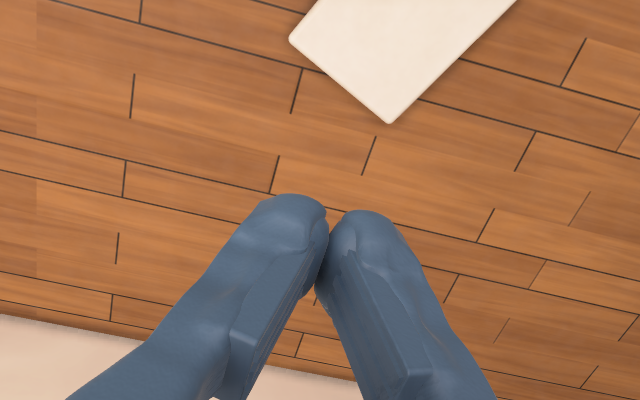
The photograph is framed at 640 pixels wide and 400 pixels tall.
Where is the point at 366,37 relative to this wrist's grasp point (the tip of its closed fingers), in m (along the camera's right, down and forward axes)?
(0.085, -0.308, 0.897)

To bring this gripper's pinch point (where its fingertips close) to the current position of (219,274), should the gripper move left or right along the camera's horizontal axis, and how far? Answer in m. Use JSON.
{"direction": "left", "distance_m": 0.018}

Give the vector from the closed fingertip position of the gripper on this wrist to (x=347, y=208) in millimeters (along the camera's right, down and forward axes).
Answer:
(62, 10, 1132)

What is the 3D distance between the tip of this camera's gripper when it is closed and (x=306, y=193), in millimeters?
1112

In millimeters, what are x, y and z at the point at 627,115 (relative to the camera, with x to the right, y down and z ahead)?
(625, -172, 1127)

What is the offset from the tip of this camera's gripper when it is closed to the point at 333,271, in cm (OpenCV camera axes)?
(0.2, 0.6, -1.1)

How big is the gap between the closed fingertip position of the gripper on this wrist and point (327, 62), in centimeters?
96.2

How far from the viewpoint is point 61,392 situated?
130.8 centimetres

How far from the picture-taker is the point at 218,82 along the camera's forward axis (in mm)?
1096

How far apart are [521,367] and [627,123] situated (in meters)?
0.742

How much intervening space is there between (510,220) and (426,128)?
12.44 inches

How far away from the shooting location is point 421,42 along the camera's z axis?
102.4 cm

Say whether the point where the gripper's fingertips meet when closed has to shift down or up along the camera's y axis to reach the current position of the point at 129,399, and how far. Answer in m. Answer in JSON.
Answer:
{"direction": "down", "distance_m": 0.016}

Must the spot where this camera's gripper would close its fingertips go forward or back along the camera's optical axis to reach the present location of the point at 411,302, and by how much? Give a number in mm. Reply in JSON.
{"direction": "back", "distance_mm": 22}

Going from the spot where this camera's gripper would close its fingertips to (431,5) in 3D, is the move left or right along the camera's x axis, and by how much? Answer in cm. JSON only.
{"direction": "right", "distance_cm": 19.9}

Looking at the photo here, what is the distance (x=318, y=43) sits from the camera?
1027 mm

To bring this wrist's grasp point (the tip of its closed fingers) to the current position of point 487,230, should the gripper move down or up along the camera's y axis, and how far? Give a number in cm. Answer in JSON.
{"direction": "down", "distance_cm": 6.2}

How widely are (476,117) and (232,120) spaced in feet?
1.640

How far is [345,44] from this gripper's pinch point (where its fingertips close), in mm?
954

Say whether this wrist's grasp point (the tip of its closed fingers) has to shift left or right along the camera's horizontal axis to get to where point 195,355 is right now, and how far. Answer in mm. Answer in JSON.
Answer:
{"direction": "left", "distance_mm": 18}
